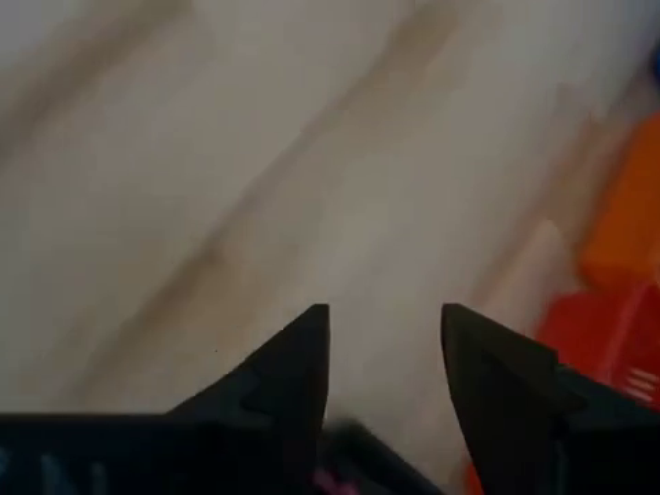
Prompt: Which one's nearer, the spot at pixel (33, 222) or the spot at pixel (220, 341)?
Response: Going with the spot at pixel (33, 222).

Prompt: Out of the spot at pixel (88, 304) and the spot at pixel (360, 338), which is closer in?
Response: Pretty sure it's the spot at pixel (88, 304).

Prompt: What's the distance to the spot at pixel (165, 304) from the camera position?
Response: I'd say 187 mm.

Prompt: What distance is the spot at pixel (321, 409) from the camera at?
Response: About 90 mm from the camera.

